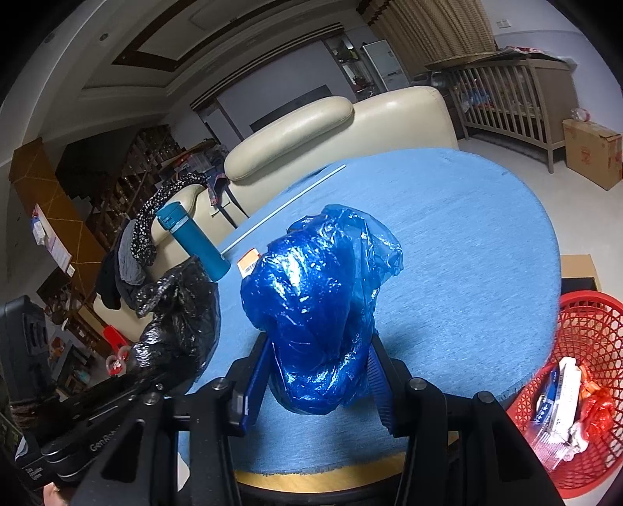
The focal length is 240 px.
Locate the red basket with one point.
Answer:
(592, 335)

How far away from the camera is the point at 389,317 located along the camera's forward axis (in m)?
0.245

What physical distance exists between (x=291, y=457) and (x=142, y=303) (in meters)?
0.183

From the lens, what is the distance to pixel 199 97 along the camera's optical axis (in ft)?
11.036

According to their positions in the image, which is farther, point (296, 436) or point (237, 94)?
point (237, 94)

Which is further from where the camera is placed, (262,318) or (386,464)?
(386,464)

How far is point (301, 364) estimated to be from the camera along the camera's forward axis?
0.315 feet

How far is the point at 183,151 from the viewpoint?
3.932 m

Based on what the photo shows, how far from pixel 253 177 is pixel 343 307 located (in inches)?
33.71

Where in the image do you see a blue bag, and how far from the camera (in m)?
[319, 296], 0.085 m

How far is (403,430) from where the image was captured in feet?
0.192

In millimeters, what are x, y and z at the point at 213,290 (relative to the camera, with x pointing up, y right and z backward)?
(-14, -86, -190)

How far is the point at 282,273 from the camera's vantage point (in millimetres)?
85

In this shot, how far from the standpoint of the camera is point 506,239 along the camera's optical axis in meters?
0.222

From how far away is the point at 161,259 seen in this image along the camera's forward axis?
101.8 cm

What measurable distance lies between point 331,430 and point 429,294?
0.554ft

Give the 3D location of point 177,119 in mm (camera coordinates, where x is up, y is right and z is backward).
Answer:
(3164, -2804, -3553)

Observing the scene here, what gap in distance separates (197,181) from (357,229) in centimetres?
111.4

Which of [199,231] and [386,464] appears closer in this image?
[386,464]
